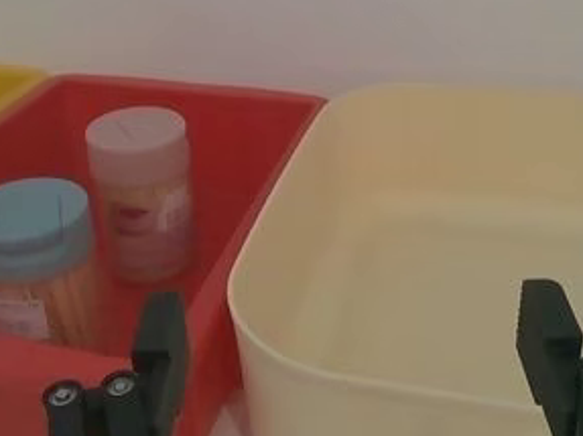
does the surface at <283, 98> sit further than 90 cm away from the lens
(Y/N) N
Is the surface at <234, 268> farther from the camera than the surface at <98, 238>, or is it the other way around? The surface at <98, 238>
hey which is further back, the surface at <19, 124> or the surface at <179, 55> The surface at <179, 55>
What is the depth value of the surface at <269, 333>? Roughly 32.3 cm
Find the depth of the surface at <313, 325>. Roughly 36.6 cm
